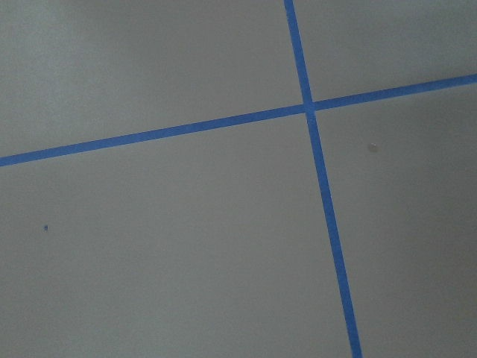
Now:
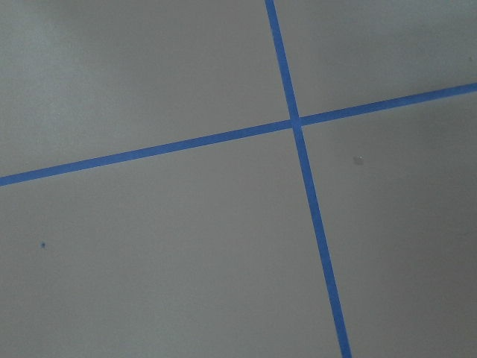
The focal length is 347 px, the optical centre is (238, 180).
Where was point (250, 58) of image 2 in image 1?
[263, 40]
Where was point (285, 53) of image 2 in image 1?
[299, 35]
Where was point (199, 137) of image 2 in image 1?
[209, 120]
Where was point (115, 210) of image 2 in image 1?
[121, 194]
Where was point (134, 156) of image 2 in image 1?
[141, 139]
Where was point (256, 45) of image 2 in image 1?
[269, 27]
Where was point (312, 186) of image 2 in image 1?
[325, 174]
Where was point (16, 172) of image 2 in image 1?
[18, 152]
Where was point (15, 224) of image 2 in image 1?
[17, 206]
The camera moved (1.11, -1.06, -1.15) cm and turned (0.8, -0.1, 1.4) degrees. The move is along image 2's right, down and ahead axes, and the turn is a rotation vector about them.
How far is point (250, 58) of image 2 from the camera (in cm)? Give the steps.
Match in image 1: (263, 40)
Lens distortion: small
Without the rotation = (263, 40) rotated by (-0.8, 0.1, -1.4) degrees = (260, 45)
Disparity in y = 45 − 58 = -13 px
Pixels from centre = 45 − 180 = -135 px
Depth = (focal length × move down − pixels from centre × move ahead) ÷ disparity = (347 × (-1.06) − (-135) × (-1.15)) ÷ (-13) = (-367.82 − 155.25) ÷ (-13) = -523.07 ÷ (-13) = 40.2 cm
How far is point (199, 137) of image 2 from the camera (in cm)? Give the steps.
Match in image 1: (209, 120)
Lens distortion: small
Without the rotation = (209, 120) rotated by (-0.8, 0.1, -1.4) degrees = (208, 126)
Disparity in y = 126 − 137 = -11 px
Pixels from centre = 126 − 180 = -54 px
Depth = (focal length × move down − pixels from centre × move ahead) ÷ disparity = (347 × (-1.06) − (-54) × (-1.15)) ÷ (-11) = (-367.82 − 62.1) ÷ (-11) = -429.92 ÷ (-11) = 39.1 cm
